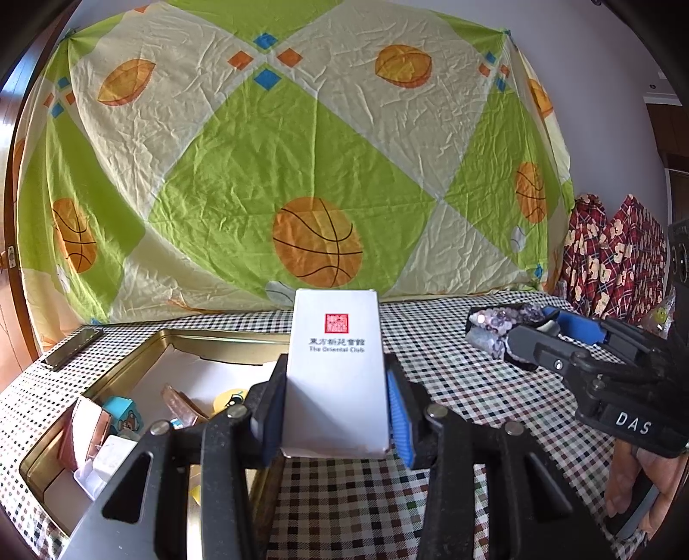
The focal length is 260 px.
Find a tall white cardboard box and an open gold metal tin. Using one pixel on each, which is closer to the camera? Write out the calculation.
Tall white cardboard box: at (336, 375), depth ≈ 10.1 cm
Open gold metal tin: at (129, 366), depth ≈ 21.5 cm
Comparison: 10.1 < 21.5
Closer to the camera: tall white cardboard box
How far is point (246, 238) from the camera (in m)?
0.410
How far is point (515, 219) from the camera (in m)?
0.506
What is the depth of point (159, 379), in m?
0.245
